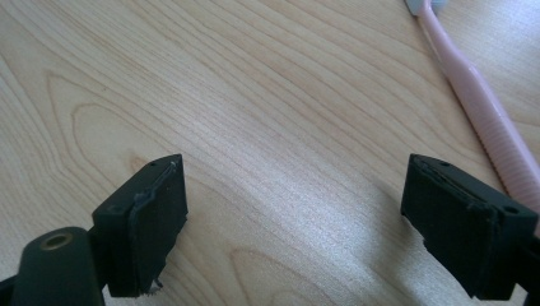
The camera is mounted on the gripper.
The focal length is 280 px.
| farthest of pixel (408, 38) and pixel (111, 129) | pixel (408, 38) |
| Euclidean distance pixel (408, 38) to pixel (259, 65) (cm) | 8.1 |
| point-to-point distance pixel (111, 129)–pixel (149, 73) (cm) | 3.4 |
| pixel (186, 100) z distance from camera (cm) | 13.0 |
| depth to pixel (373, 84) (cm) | 13.3 |
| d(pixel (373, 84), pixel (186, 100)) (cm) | 8.9 |
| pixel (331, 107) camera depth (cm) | 12.7 |
